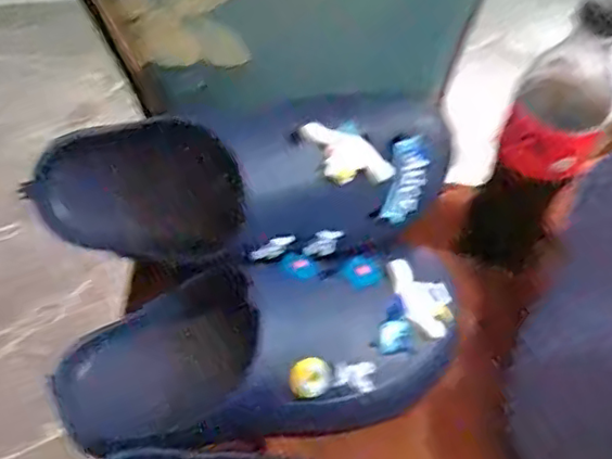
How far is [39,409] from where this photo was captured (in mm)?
1057

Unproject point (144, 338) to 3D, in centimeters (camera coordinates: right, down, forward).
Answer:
(-11.2, 7.5, 45.6)

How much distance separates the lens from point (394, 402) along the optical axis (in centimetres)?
47.2

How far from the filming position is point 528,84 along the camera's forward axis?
0.464 m

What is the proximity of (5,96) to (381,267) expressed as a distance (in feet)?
4.285

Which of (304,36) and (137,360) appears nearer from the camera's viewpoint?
(137,360)

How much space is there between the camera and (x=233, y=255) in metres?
0.457

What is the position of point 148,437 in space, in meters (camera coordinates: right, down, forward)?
(-0.100, 0.131, 0.422)

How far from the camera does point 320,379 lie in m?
0.427

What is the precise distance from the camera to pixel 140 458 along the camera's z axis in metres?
0.415

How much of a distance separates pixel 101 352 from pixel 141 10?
242mm

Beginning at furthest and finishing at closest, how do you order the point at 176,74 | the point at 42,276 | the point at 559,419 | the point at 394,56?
the point at 42,276 > the point at 394,56 > the point at 176,74 > the point at 559,419

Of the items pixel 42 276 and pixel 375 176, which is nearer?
pixel 375 176

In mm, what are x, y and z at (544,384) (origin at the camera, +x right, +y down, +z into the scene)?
(154, 100, 454)

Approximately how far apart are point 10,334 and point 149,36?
0.819 meters

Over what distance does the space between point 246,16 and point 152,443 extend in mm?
312

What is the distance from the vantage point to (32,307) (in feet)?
3.970

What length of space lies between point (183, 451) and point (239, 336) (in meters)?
0.079

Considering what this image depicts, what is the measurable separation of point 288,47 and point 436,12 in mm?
138

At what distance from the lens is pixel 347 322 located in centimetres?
46.0

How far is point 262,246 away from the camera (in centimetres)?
45.3

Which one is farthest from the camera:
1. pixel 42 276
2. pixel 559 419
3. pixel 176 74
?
pixel 42 276

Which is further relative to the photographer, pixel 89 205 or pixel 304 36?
pixel 304 36
